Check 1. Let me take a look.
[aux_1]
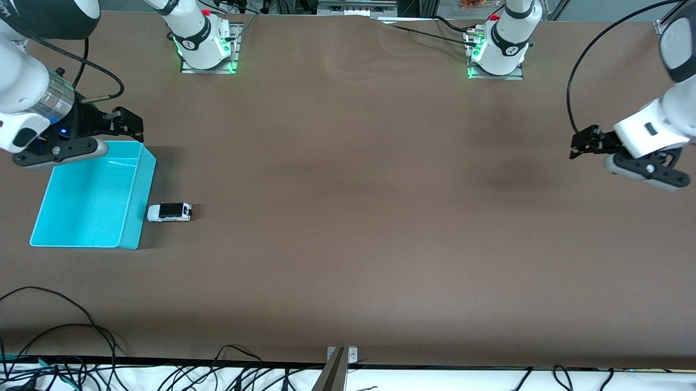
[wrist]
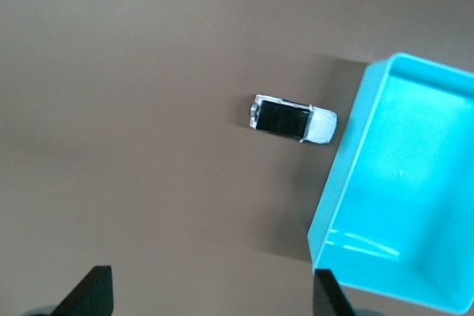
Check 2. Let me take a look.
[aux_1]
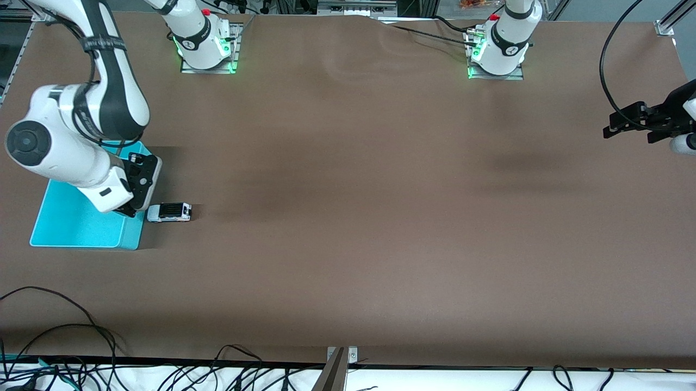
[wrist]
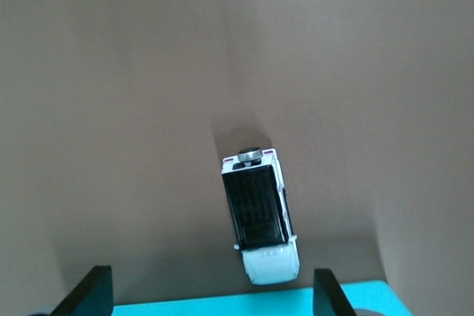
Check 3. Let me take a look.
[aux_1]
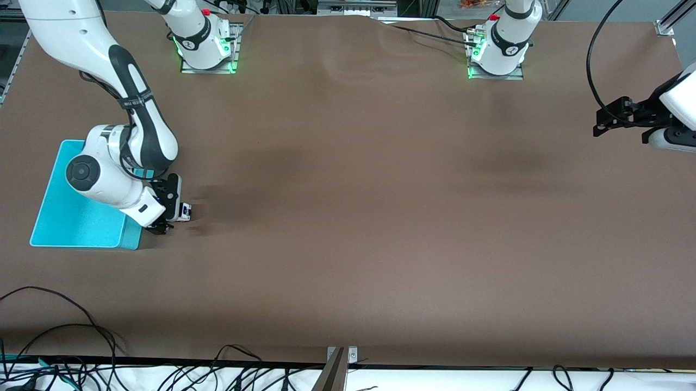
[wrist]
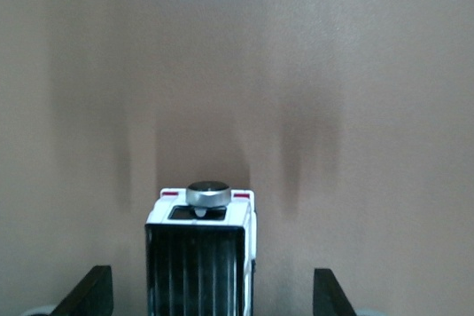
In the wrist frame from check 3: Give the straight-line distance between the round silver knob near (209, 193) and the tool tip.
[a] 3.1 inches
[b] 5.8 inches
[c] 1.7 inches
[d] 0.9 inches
[c] 1.7 inches
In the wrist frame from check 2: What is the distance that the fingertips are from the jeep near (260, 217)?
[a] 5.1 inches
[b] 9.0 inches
[a] 5.1 inches
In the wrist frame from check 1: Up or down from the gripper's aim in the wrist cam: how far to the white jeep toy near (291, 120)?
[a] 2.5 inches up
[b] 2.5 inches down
[a] 2.5 inches up
